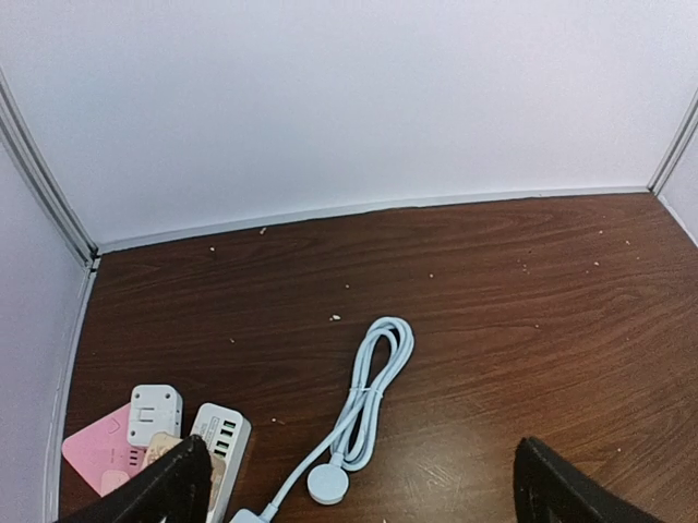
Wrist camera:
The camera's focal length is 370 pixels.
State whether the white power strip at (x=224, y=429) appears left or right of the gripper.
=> left
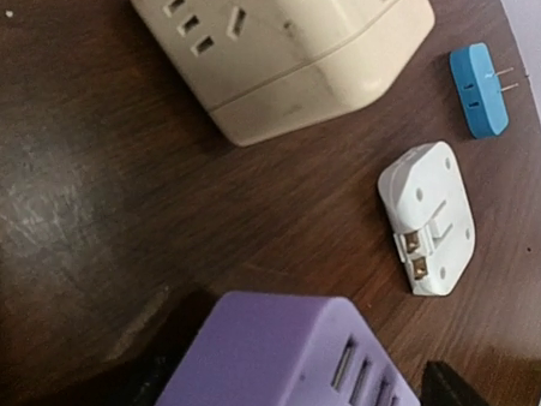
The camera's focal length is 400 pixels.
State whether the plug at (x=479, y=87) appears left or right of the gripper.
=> right
